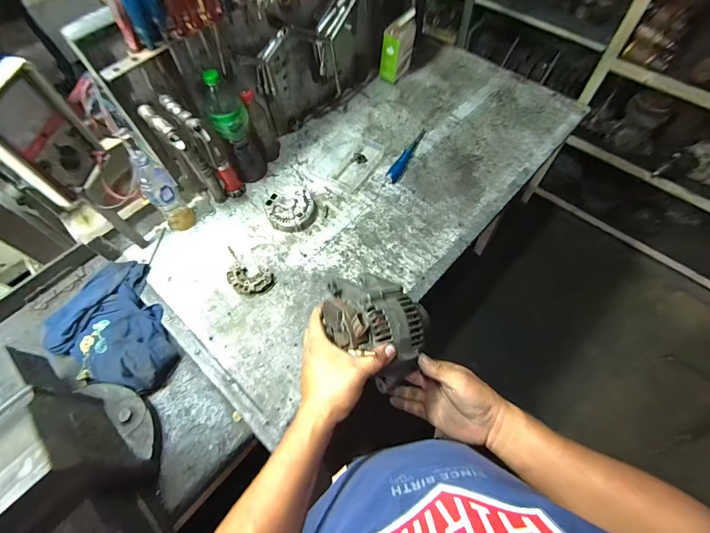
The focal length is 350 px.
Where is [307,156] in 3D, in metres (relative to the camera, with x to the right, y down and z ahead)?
(-0.124, -0.290, 0.928)

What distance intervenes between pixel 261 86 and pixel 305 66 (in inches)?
5.95

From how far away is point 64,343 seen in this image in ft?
2.359

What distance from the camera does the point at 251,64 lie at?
0.747m

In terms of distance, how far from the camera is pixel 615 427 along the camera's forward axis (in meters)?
1.631

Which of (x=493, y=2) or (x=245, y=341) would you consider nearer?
(x=245, y=341)

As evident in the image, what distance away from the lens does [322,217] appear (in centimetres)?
84.1

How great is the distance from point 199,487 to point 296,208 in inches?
22.63

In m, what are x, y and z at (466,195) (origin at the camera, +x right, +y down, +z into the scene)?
(0.267, -0.169, 0.843)

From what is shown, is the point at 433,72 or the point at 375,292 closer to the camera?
the point at 375,292

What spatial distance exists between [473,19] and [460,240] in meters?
1.658

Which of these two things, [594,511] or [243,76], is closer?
[594,511]

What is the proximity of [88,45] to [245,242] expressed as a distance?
0.425 metres

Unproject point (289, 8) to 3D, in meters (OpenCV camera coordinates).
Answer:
(-0.141, -0.556, 0.761)

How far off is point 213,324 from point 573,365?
174.9 cm

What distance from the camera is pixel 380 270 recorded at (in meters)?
0.770

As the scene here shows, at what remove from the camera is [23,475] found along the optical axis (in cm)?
39.7

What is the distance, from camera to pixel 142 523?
52.6 centimetres

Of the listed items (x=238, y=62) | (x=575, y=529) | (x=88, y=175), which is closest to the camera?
(x=575, y=529)

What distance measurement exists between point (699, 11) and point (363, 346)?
1.524 m

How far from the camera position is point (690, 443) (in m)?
1.467

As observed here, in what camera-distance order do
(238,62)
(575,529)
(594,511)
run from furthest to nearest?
1. (238,62)
2. (594,511)
3. (575,529)

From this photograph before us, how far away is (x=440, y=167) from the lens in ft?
2.938
